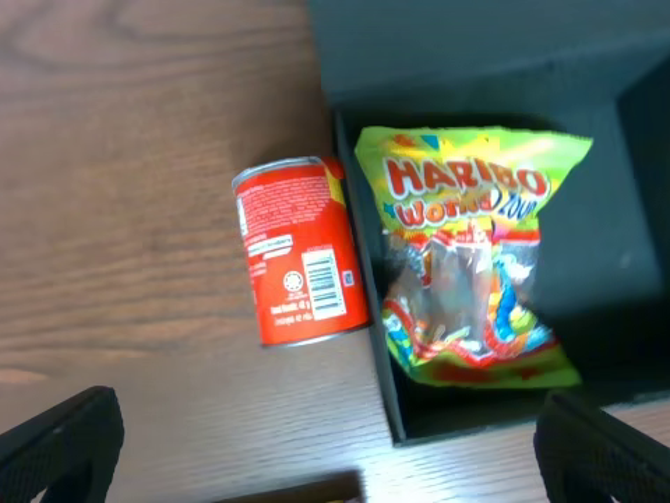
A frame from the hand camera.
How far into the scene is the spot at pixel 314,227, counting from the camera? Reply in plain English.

Roughly 25.1 cm from the viewpoint.

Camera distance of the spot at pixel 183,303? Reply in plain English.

Its depth is about 31.4 cm.

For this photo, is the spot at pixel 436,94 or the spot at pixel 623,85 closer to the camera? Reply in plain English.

The spot at pixel 436,94 is closest.

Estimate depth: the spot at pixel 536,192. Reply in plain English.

Approximately 27.9 cm.

